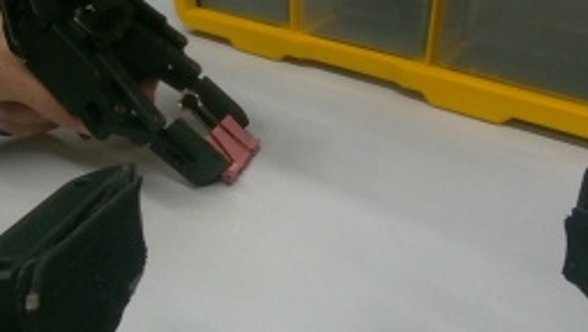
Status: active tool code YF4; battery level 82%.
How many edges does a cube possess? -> Twelve edges
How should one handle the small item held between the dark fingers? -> Grip it gently by its sides.
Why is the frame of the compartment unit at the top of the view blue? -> The frame of that unit is yellow, not blue.
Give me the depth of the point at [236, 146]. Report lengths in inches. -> about 11.8 in
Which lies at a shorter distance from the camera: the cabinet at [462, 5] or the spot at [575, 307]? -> the spot at [575, 307]
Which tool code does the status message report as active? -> The active tool code is YF4.
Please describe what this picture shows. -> A dark mechanical gripper, with part of a hand visible behind it, holds a small pinkish-red object over a white surface, near a yellow-framed unit with translucent compartments.
